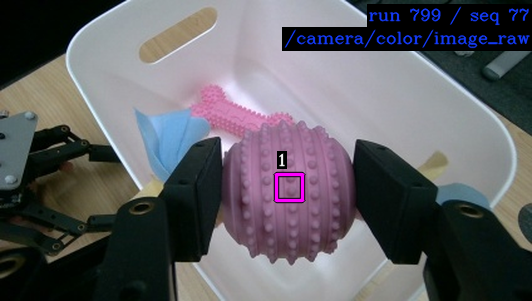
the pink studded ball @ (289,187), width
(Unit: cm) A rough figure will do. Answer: Looks like 5 cm.
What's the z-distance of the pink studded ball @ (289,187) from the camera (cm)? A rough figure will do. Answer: Depth: 9 cm.
